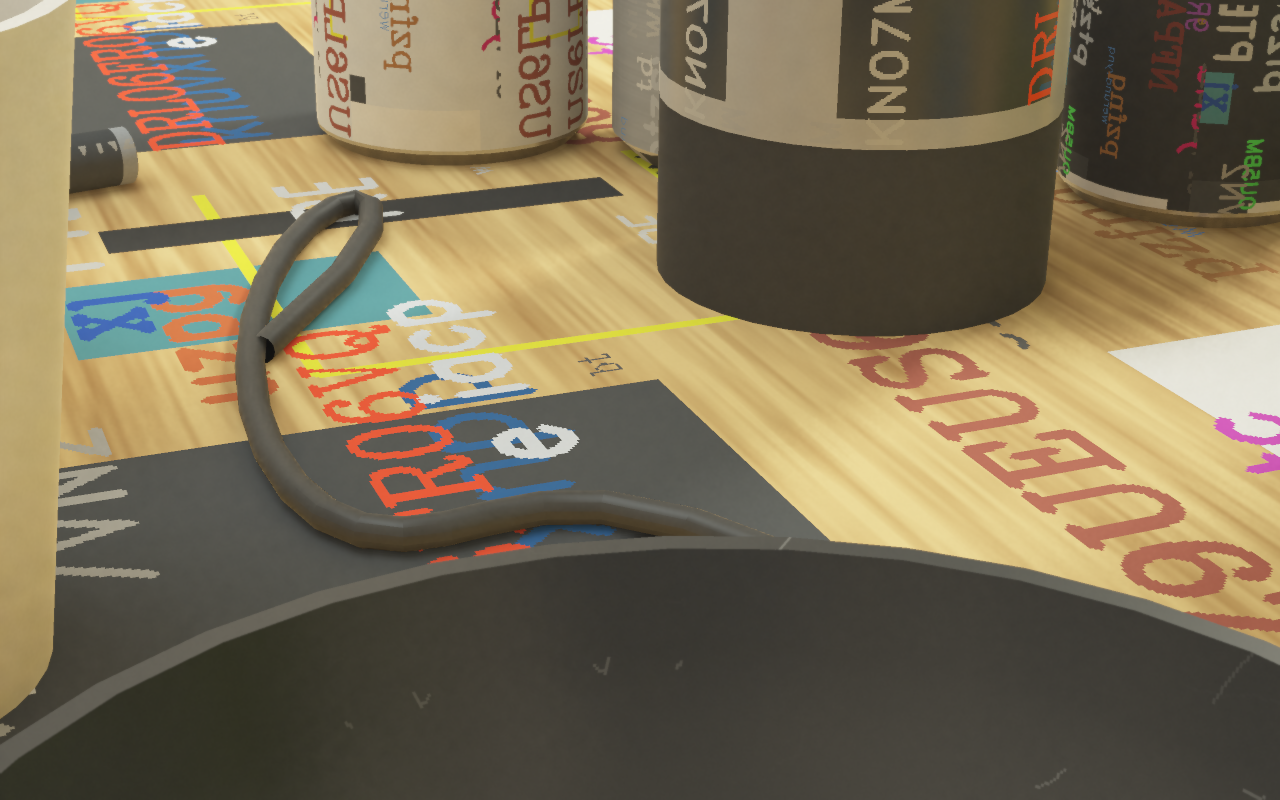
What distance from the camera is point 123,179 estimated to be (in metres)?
0.500

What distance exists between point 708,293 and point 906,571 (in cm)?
21.5

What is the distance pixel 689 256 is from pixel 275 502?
0.409 ft

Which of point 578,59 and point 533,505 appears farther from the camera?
point 578,59

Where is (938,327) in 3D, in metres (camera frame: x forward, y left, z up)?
(0.417, -0.062, 0.015)

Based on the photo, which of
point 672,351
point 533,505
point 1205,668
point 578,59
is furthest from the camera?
point 578,59

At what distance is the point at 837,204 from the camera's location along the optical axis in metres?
0.405

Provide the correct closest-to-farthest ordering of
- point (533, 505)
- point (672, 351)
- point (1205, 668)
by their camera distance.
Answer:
point (1205, 668) < point (533, 505) < point (672, 351)

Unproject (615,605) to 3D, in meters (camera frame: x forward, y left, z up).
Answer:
(0.219, 0.003, -0.022)

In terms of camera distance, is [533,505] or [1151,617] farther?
[533,505]

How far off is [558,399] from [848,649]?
6.73 inches

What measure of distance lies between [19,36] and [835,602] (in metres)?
0.118

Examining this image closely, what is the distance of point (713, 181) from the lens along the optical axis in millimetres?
417

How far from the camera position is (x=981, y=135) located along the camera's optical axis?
40.4 cm

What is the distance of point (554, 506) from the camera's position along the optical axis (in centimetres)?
33.2

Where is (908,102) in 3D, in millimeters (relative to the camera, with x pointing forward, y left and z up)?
(396, -53, 59)

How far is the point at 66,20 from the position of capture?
0.253 m

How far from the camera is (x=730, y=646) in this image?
22.0 centimetres

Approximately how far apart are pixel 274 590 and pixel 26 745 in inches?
5.17

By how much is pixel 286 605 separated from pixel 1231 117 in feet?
1.072

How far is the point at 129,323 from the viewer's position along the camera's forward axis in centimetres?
41.7

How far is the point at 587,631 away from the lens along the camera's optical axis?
21.8 centimetres

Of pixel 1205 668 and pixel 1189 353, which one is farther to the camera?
pixel 1189 353
